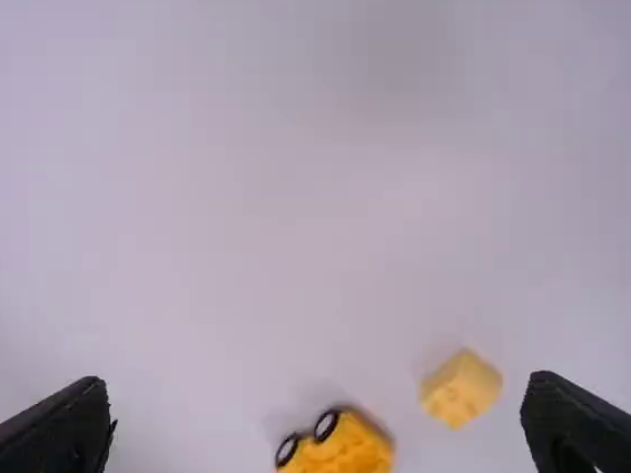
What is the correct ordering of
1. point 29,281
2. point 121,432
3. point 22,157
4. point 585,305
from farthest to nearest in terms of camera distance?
1. point 121,432
2. point 29,281
3. point 22,157
4. point 585,305

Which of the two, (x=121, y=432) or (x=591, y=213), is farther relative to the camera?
(x=121, y=432)

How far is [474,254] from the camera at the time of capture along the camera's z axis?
0.857 ft

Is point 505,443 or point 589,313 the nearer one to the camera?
point 589,313

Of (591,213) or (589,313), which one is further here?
(589,313)

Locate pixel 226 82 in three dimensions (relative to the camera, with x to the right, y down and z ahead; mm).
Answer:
(-52, -89, 253)

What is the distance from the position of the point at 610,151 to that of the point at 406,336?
0.160 meters

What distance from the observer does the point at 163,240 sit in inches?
12.02

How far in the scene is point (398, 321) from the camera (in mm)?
290

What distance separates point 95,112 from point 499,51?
0.241 metres

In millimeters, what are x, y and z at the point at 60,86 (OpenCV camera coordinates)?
(-163, -96, 276)

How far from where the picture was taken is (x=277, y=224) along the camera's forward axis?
0.281 metres

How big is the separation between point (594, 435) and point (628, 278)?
0.221 m

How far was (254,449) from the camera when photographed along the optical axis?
36.8 centimetres

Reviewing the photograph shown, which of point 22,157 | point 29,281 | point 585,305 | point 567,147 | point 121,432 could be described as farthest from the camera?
point 121,432

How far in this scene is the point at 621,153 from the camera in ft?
0.732

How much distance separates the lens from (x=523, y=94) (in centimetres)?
22.2

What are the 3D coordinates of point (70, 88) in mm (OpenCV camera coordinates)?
(-156, -94, 275)

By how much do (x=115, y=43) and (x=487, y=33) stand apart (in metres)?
0.209

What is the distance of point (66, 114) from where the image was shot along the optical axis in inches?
11.15

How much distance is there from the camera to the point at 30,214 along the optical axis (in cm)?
32.2

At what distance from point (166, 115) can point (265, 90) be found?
66 millimetres

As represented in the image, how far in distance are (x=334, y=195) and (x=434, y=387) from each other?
14.6 centimetres
